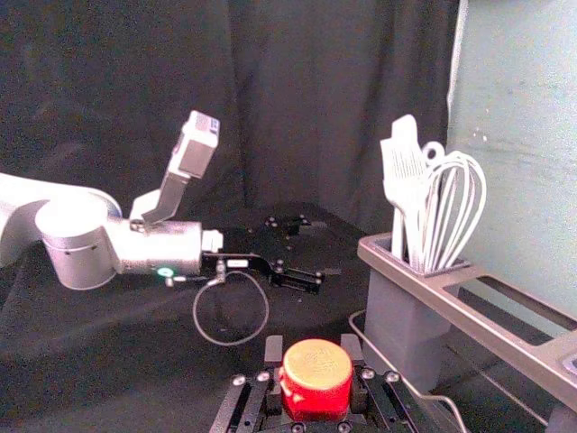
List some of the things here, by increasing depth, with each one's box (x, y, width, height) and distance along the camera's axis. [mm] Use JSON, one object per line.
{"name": "gray metal rack", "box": [358, 234, 219, 198], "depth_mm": 264}
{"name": "gray utensil holder", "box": [363, 235, 107, 156], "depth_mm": 268}

